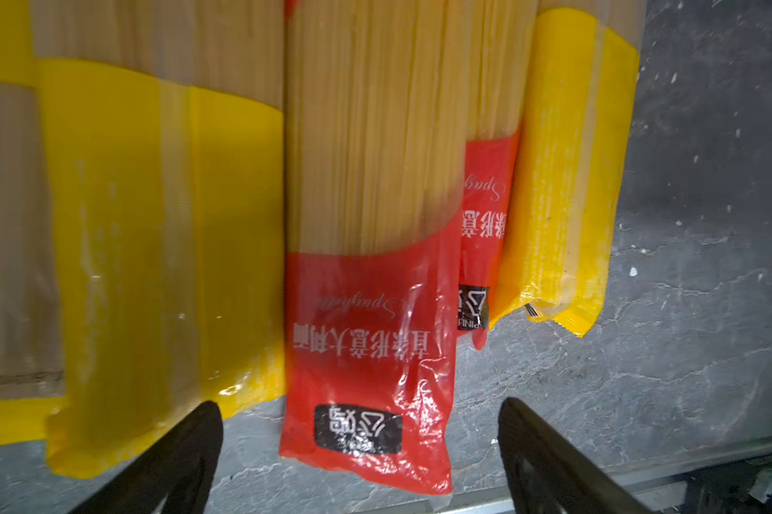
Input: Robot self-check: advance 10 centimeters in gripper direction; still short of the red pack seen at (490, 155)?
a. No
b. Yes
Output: a.
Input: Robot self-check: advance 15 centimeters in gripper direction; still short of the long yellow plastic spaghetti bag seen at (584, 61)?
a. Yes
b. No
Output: b.
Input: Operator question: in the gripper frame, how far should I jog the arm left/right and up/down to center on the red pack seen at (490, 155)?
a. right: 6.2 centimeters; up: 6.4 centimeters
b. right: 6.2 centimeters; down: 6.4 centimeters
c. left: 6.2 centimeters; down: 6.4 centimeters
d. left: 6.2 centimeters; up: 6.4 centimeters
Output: a.
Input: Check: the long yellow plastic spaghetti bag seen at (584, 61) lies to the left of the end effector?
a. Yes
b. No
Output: b.
